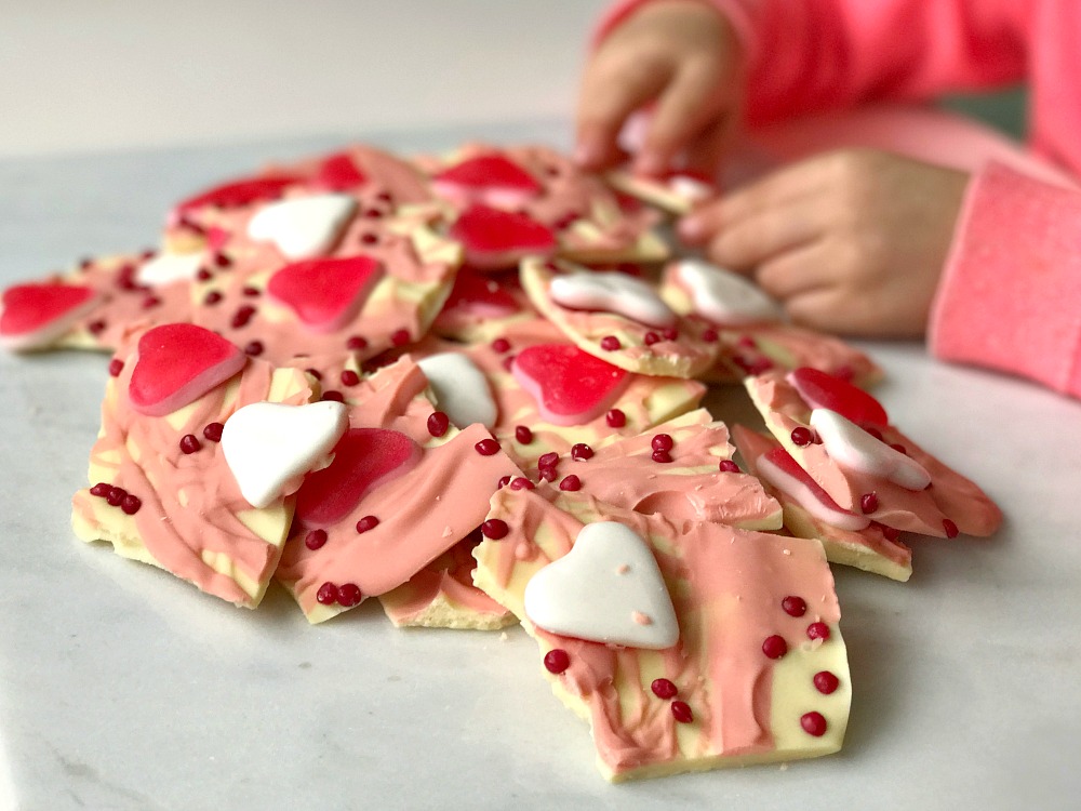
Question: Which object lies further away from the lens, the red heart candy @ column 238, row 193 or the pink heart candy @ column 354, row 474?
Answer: The red heart candy.

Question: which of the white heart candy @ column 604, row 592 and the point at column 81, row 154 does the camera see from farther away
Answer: The point at column 81, row 154.

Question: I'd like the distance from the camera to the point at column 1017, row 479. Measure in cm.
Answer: 28.2 cm.

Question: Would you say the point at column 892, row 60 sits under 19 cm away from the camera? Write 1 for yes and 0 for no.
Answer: 0

